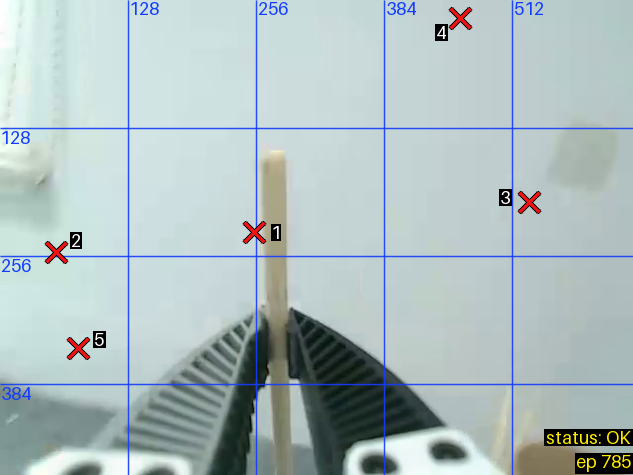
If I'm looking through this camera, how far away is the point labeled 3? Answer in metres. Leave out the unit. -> 0.474
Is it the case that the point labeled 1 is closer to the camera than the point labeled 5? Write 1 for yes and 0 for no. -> 1
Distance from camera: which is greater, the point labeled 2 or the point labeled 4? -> point labeled 2
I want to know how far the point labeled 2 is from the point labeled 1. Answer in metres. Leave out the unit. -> 0.273
